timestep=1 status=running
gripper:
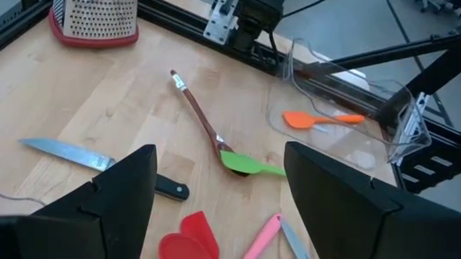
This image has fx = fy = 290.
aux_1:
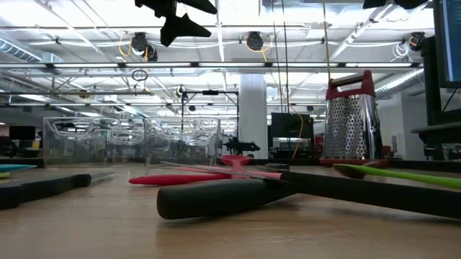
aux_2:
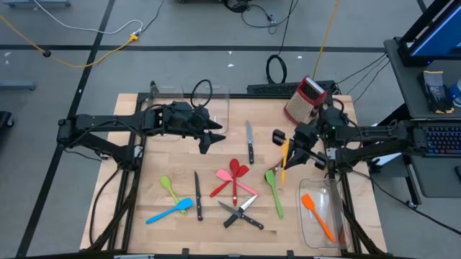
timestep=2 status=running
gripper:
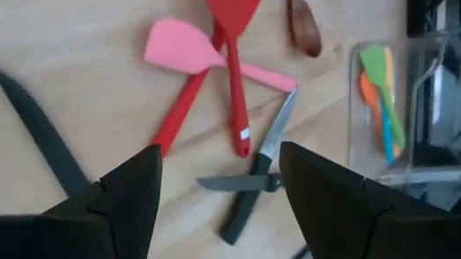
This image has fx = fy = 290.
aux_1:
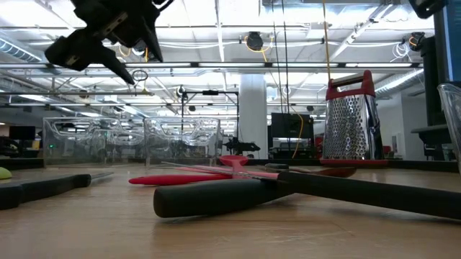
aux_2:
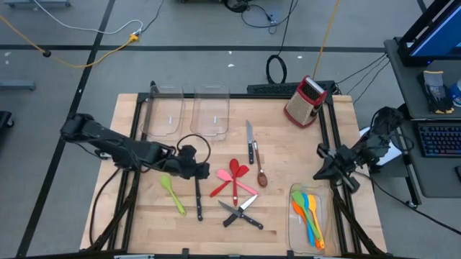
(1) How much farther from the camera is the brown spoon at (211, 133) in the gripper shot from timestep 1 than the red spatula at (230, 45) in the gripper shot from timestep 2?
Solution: 20.5 cm
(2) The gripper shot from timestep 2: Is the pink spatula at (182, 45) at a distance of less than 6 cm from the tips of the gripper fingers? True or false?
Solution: false
